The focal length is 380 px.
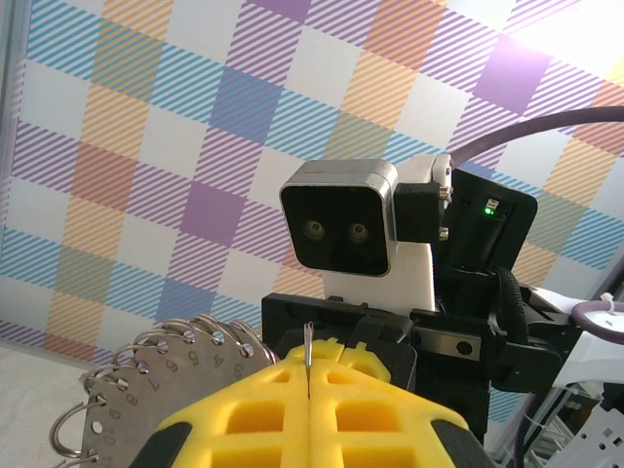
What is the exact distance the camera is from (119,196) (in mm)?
602

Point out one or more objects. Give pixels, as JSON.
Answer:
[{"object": "purple cable", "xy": [544, 122]}]

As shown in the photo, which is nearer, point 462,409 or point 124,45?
point 462,409

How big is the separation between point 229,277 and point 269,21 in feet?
1.296

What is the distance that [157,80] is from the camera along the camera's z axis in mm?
549

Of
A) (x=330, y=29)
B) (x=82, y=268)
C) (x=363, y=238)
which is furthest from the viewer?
(x=82, y=268)

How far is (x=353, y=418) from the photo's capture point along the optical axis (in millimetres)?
73

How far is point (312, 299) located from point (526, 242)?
59.2 cm

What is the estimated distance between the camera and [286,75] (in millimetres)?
551

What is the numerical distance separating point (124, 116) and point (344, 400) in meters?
0.603

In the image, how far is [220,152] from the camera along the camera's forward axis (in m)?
0.584

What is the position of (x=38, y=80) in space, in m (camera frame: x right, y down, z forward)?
(-0.386, -0.223, 0.546)

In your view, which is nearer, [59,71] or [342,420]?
[342,420]

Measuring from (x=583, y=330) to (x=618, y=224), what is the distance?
1.698ft

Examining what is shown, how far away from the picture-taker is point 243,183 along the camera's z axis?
60.0cm

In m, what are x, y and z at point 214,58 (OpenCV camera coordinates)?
(-0.132, -0.251, 0.542)

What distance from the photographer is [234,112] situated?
0.566m

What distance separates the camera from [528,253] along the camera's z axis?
0.647 metres
